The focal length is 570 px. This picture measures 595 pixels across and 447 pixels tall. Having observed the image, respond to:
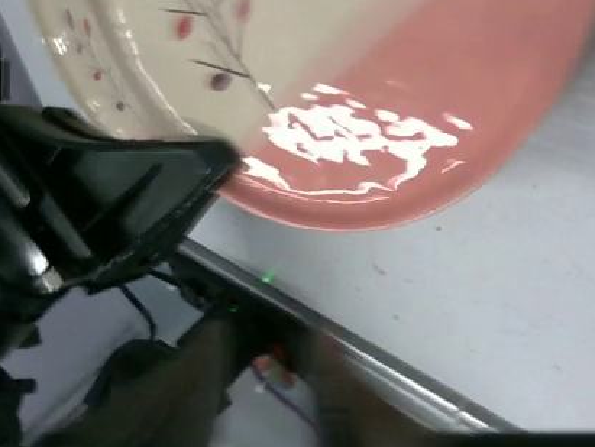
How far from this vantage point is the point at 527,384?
1.061 ft

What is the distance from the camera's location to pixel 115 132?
1.540 feet

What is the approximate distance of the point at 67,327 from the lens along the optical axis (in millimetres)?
747

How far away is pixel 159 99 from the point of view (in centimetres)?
39.2

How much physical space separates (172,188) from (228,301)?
26.5 cm

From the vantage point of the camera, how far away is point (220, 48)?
12.52 inches

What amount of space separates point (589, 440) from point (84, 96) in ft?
1.583

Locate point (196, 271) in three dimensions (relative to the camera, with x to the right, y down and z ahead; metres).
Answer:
(-0.094, 0.044, 0.521)

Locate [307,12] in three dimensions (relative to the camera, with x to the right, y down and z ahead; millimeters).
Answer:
(4, -96, 265)

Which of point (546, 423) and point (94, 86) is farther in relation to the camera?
point (94, 86)

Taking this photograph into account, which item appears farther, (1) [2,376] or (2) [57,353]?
(2) [57,353]

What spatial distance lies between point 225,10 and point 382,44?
0.318 feet

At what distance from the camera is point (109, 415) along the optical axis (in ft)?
0.270

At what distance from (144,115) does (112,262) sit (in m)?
0.191

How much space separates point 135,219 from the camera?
0.865ft

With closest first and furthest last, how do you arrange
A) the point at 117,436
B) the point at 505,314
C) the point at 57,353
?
the point at 117,436, the point at 505,314, the point at 57,353

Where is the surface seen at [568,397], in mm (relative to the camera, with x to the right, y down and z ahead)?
(149, 95, 308)

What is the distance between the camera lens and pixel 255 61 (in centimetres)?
30.7

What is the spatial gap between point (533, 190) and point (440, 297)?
10.2 cm

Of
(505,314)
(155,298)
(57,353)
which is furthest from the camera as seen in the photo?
(57,353)

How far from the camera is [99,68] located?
0.421 metres

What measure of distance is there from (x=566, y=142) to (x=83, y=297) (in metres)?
0.670

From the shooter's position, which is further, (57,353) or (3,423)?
(57,353)
